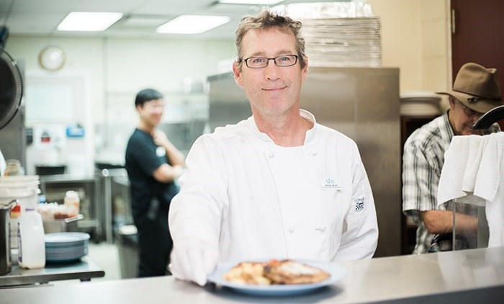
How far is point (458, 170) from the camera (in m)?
2.105
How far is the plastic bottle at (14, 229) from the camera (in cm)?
308.8
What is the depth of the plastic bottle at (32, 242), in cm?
301.8
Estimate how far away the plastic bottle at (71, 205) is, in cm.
369.5
